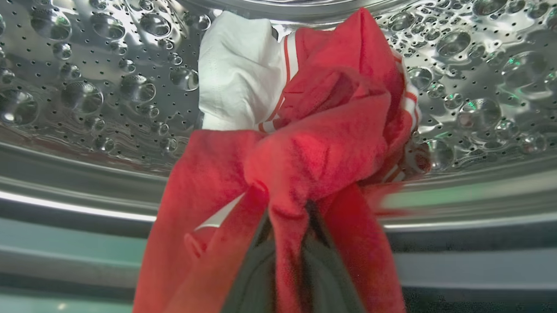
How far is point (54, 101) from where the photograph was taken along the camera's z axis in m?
0.20

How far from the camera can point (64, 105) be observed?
20.2 cm

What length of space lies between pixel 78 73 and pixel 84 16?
5.5cm

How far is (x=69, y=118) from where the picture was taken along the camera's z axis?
0.20 m

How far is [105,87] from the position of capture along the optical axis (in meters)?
0.22

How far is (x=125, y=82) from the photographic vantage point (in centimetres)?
22.8

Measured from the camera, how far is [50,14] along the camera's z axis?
8.48 inches

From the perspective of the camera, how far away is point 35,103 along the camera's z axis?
193mm

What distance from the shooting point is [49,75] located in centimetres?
20.4

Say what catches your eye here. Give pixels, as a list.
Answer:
- clothes (325, 133)
- white cloth (237, 74)

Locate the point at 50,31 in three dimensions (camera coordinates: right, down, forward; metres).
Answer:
(-0.173, -0.095, 0.213)

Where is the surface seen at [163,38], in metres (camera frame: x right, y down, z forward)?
(-0.105, -0.108, 0.258)
